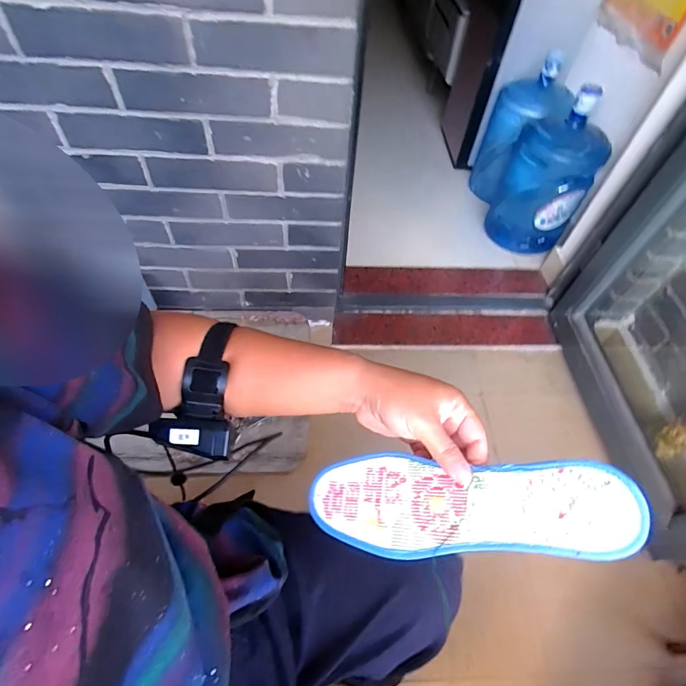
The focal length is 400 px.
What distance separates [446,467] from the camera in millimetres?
313

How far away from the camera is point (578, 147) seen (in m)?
1.196

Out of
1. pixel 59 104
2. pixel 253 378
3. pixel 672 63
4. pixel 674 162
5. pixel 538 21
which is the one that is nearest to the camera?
pixel 253 378

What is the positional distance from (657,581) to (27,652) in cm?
114.0

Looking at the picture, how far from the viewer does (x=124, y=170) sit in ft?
2.347

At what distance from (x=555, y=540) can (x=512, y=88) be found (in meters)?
1.601

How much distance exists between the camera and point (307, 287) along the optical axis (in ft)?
3.249

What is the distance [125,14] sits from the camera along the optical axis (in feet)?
1.720

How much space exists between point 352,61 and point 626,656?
4.012ft

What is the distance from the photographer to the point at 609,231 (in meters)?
1.066

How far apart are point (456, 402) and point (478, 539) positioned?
103 millimetres

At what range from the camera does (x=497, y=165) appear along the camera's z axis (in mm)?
1554

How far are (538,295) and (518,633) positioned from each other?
99.3 centimetres

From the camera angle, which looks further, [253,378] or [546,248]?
[546,248]

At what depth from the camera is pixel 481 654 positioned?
0.799 metres

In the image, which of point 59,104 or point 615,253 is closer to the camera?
point 59,104

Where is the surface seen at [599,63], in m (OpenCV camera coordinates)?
(0.867, -0.944, 1.340)

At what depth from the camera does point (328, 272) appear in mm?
950

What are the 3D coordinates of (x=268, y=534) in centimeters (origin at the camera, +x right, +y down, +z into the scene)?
(-7.6, 19.4, 40.1)

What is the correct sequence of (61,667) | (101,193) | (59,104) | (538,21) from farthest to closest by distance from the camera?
(538,21), (101,193), (59,104), (61,667)

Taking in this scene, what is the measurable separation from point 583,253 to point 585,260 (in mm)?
24

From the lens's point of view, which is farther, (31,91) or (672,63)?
(672,63)

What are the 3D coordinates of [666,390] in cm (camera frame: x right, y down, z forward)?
(84.4, 12.4, 103.4)
